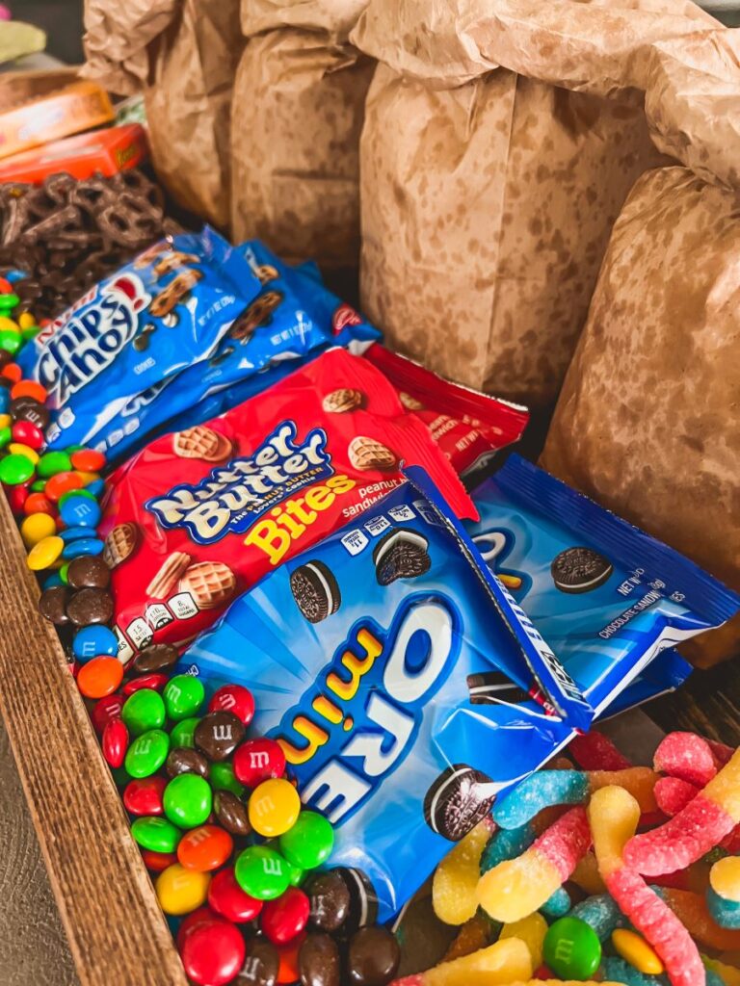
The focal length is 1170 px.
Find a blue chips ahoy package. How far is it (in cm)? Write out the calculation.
Position in the image: (245, 352)
Endpoints: (105, 451), (330, 291)
Span in the image = sqrt((330 - 105)^2 + (451 - 291)^2) = 276 px
Actual span: about 10.6 cm
Distance = focal length * actual span / span in the image = 1170 * 10.6 / 276 = 44.9 cm
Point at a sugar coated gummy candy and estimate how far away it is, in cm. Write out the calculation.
Position in the image: (536, 869)
Endpoints: (488, 913), (587, 821)
Span in the image = sqrt((587 - 488)^2 + (913 - 821)^2) = 135 px
Actual span: about 3.6 cm
Distance = focal length * actual span / span in the image = 1170 * 3.6 / 135 = 31.2 cm
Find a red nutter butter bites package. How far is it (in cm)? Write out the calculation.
Position in the image: (254, 494)
Endpoints: (113, 583), (400, 402)
Span in the image = sqrt((400 - 113)^2 + (583 - 402)^2) = 339 px
Actual span: about 11.6 cm
Distance = focal length * actual span / span in the image = 1170 * 11.6 / 339 = 40.0 cm
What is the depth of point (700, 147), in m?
0.325
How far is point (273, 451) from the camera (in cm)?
41.3
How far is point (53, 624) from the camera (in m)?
0.383
